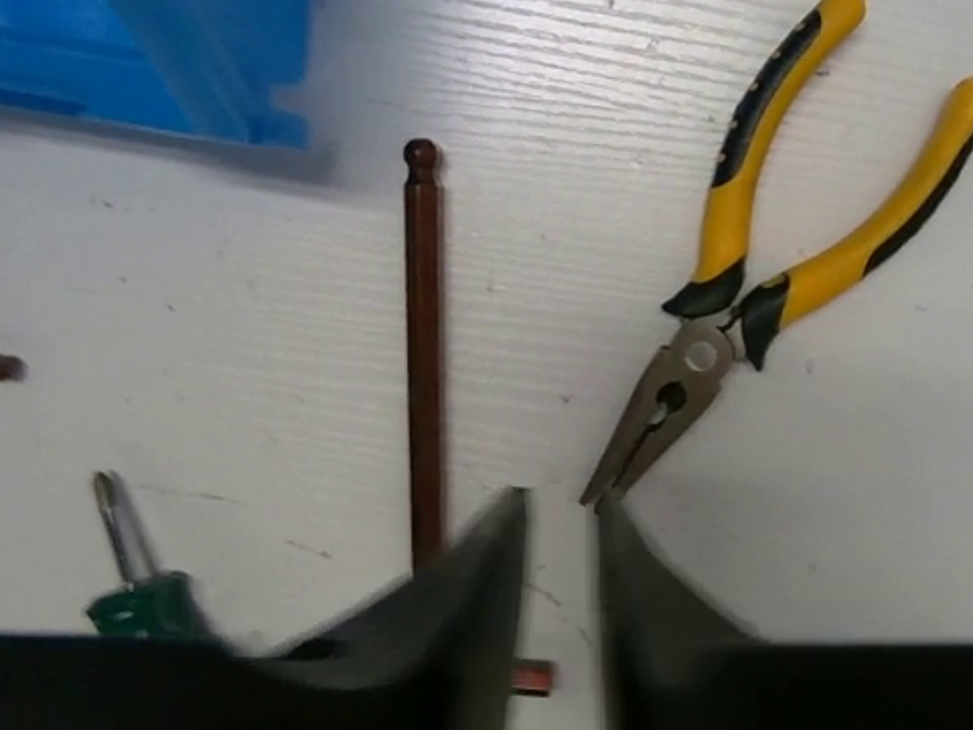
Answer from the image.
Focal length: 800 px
### Seen through the front of a slide of this image, which side holds the yellow plier handle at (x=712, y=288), right or left?
Right.

### Which way should the yellow plier handle be pushed to move it toward the middle of the photo, right or left?
Left.

